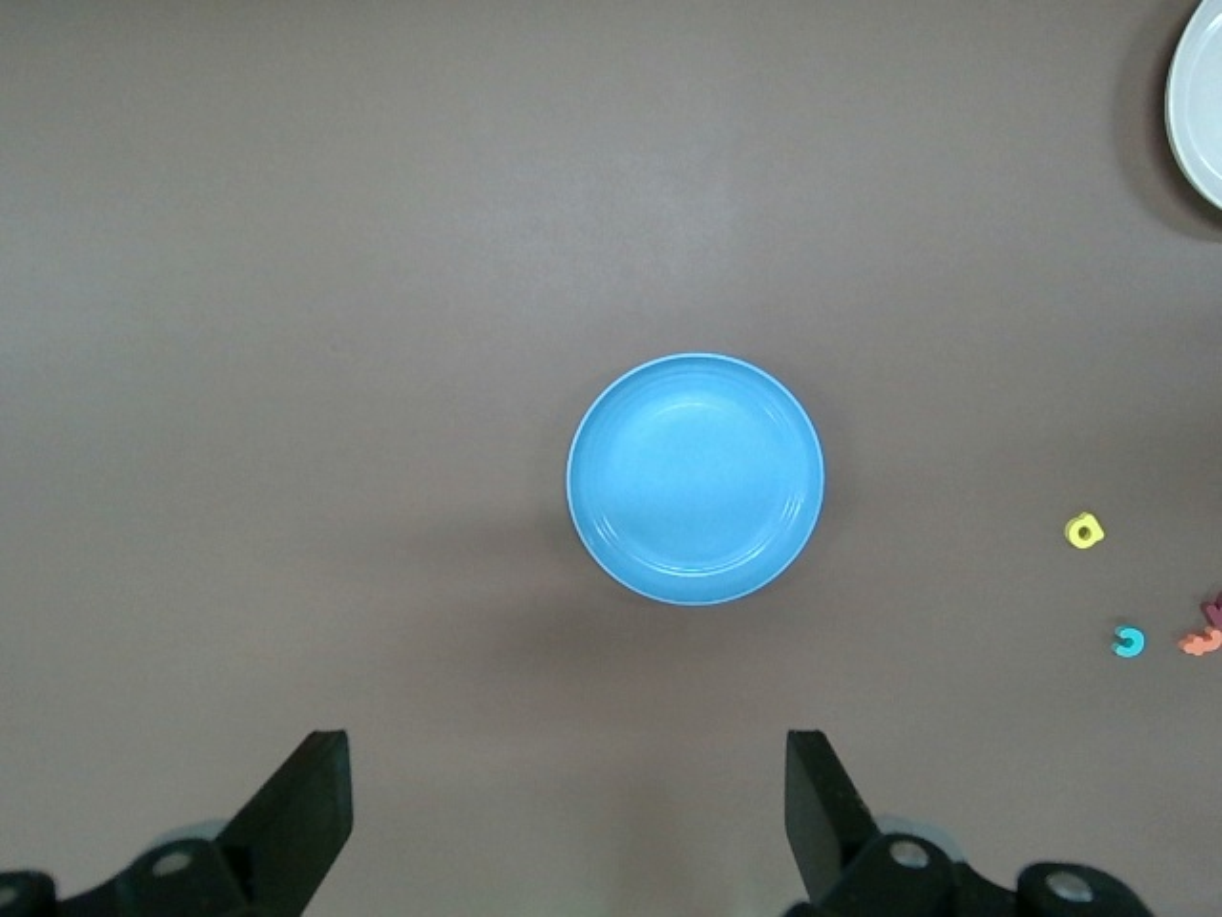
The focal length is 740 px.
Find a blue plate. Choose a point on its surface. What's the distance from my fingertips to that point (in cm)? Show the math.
Where the fingertips would meet: at (570, 746), depth ≈ 16.4 cm
Blue plate: at (694, 457), depth ≈ 58.5 cm
Forward = object depth − fingertip depth = 58.5 − 16.4 = 42.1 cm
Right of the fingertips ≈ 7.1 cm
Down from the fingertips ≈ -7.0 cm
Straight-line distance = √(forward² + right² + down²) = √(42.1² + 7.1² + (-7.0)²) = 43.3 cm
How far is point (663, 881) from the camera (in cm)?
65.4
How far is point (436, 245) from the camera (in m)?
0.567
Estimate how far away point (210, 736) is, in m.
0.639
